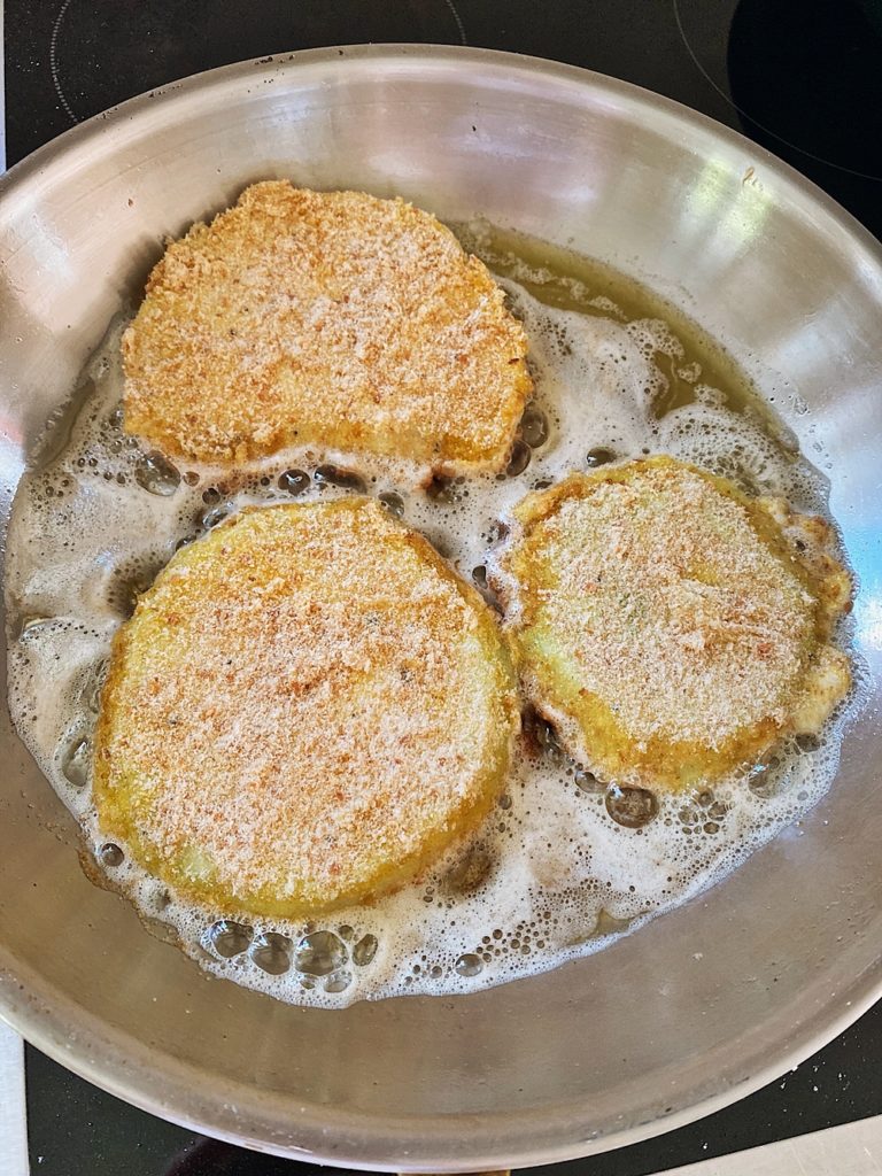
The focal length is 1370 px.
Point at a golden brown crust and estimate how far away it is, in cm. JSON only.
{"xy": [302, 711], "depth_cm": 35.2}
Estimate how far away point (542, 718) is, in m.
0.372
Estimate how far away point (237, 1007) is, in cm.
34.4
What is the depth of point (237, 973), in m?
0.350
